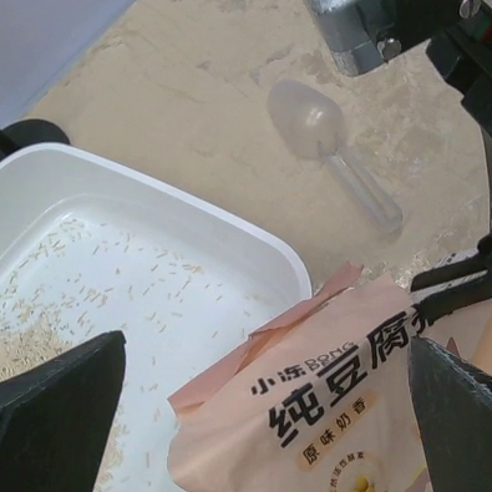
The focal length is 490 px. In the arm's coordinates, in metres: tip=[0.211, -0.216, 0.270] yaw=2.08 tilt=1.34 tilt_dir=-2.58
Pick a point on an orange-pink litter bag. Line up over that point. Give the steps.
Orange-pink litter bag: pixel (299, 424)
Going straight down, the gripper lands at: (316, 413)
Gap right in the picture ≈ -0.007 m
Gap up in the picture ≈ -0.005 m
Picture right, in the arm's axes = (cos(yaw), sin(yaw)) = (cos(2.08), sin(2.08)) = (-0.487, 0.873)
Picture up, in the arm's axes = (-sin(yaw), cos(yaw)) = (-0.873, -0.487)
Move = gap right × picture right + gap up × picture up = -0.007 × (-0.487, 0.873) + (-0.005) × (-0.873, -0.487) = (0.008, -0.004) m
Target = tip + move = (0.211, -0.216) + (0.008, -0.004) = (0.219, -0.220) m
Length of the move = √(0.008² + (-0.004)²) = 0.009 m
Lined up to begin with (within 0.02 m)? 0.009 < 0.02, so yes
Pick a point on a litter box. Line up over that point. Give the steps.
Litter box: pixel (69, 248)
Going straight down, the gripper lands at: (316, 413)
Gap right in the picture ≈ -0.272 m
Gap up in the picture ≈ 0.204 m
Picture right, in the arm's axes = (cos(yaw), sin(yaw)) = (cos(2.08), sin(2.08)) = (-0.487, 0.873)
Picture up, in the arm's axes = (-sin(yaw), cos(yaw)) = (-0.873, -0.487)
Move = gap right × picture right + gap up × picture up = -0.272 × (-0.487, 0.873) + 0.204 × (-0.873, -0.487) = (-0.046, -0.337) m
Target = tip + move = (0.211, -0.216) + (-0.046, -0.337) = (0.165, -0.553) m
Length of the move = √((-0.046)² + (-0.337)²) = 0.340 m
Lined up to begin with (within 0.02 m)? 0.340 ≥ 0.02, so no
